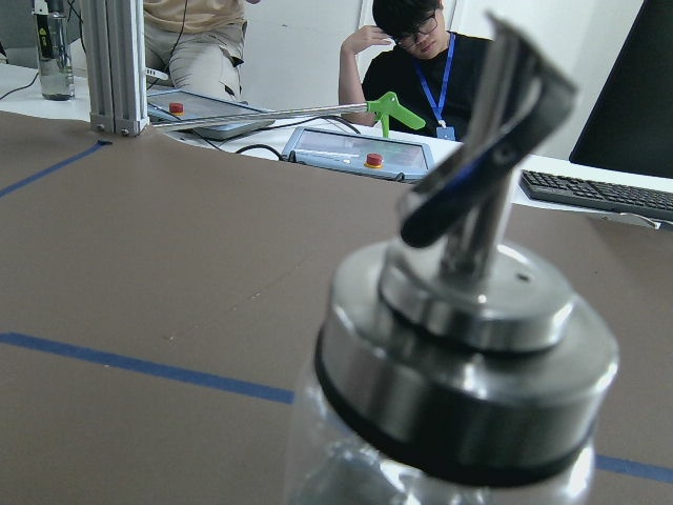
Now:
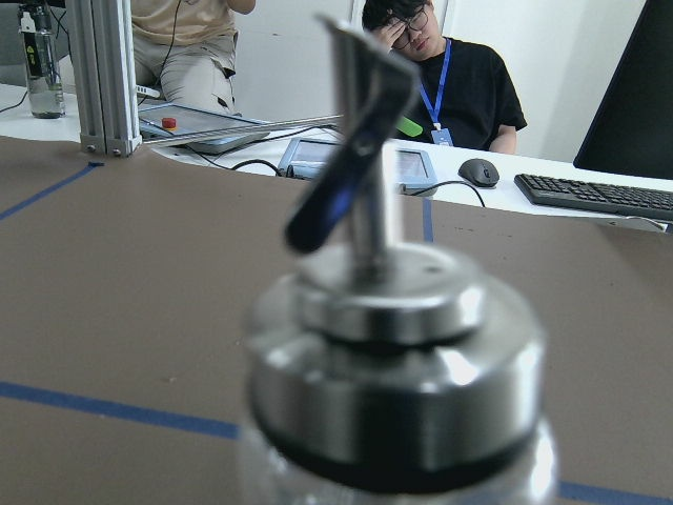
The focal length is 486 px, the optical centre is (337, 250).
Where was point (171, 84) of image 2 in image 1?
[180, 71]
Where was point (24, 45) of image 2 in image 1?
[37, 28]
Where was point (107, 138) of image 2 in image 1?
[116, 118]
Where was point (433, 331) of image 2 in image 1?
moved
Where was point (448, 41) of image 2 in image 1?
[452, 37]
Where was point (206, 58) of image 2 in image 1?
[215, 46]
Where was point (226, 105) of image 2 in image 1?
[233, 93]
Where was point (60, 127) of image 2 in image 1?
[69, 108]
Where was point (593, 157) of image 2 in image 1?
[587, 154]
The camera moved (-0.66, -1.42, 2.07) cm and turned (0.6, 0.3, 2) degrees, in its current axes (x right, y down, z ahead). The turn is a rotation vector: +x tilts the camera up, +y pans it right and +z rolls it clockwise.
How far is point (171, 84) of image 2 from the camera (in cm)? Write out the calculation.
In image 1: (180, 71)
Lens distortion: small
Corrected for the turn = (180, 71) rotated by (-0.6, -0.3, -2) degrees = (172, 82)
Parallax in y = 82 - 84 = -2 px, too small to triangulate
Depth by eye ~ 149.0 cm
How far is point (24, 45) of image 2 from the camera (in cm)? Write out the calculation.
In image 1: (37, 28)
Lens distortion: small
Corrected for the turn = (37, 28) rotated by (-0.6, -0.3, -2) degrees = (27, 44)
Parallax in x = 27 - 24 = 3 px, too small to triangulate
Depth by eye ~ 102.0 cm
